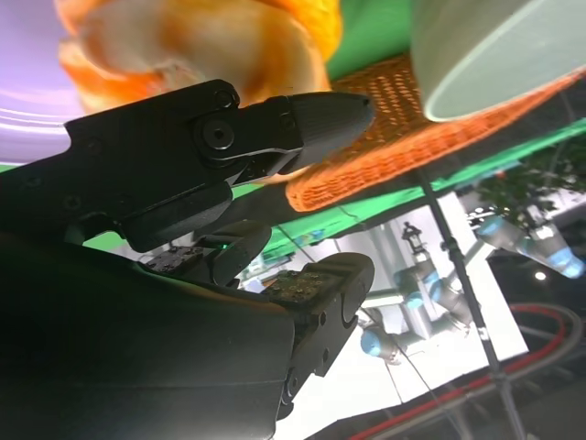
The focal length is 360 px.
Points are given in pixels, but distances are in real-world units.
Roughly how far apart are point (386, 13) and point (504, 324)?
2207mm

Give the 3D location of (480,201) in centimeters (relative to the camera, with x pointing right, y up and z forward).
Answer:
(257.8, 25.0, 499.7)

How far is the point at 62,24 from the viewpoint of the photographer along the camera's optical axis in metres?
0.156

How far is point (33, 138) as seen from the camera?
218 millimetres

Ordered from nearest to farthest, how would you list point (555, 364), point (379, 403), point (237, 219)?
point (237, 219) < point (379, 403) < point (555, 364)

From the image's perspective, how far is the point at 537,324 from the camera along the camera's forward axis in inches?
217.48

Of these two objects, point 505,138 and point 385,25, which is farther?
point 505,138

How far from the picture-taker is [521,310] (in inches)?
221.03

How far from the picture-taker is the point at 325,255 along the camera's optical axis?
215.0 centimetres

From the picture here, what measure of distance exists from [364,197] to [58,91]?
31.78 inches

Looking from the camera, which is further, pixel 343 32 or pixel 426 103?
pixel 343 32

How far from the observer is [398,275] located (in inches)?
63.36

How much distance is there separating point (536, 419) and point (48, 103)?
185.98 inches

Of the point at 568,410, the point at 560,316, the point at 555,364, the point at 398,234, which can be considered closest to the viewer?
the point at 398,234

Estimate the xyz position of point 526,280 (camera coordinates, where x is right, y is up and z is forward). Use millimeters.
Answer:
(3621, -967, 5591)

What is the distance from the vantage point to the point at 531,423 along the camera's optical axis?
3.561 meters

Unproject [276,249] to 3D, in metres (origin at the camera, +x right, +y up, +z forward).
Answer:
(-0.064, -0.097, 1.123)

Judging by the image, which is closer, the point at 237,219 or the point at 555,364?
the point at 237,219

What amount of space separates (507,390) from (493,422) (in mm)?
3830

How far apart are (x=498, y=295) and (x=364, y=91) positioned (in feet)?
6.831

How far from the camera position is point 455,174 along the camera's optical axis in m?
0.960

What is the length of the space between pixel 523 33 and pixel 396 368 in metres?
2.098

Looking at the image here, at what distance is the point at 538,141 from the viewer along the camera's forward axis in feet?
3.166
